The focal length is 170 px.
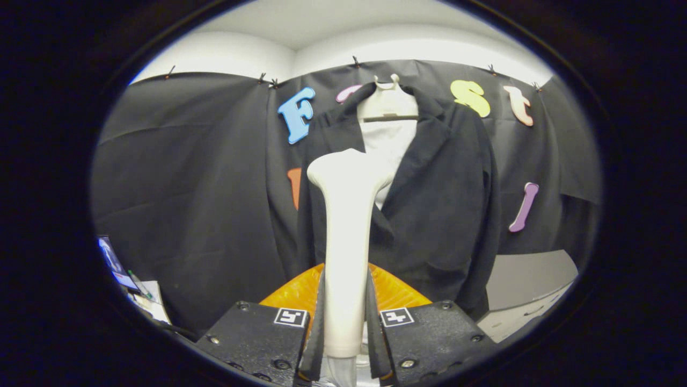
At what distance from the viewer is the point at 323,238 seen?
0.359 meters

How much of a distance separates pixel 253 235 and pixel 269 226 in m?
0.113

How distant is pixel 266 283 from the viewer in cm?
81.5

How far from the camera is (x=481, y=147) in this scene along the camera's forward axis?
0.253m

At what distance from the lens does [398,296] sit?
84 mm

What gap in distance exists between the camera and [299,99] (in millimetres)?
849

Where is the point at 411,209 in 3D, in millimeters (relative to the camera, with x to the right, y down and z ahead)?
(112, 28, 295)

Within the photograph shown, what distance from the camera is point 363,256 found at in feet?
0.394

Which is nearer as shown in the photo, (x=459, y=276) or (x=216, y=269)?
(x=459, y=276)

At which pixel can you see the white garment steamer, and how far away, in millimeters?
(346, 236), 125 millimeters

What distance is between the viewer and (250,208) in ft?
2.625

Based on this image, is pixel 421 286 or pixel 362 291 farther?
pixel 421 286

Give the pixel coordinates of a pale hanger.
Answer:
[388,102]

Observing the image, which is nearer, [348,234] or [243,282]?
[348,234]

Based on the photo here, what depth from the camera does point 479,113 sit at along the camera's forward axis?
517 mm

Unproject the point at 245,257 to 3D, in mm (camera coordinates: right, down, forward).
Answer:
(-553, 378, 746)

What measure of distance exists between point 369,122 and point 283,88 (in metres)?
0.979

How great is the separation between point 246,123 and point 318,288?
100.5 cm

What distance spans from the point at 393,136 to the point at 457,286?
0.379 m

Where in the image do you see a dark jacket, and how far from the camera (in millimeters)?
(429,204), 282 millimeters
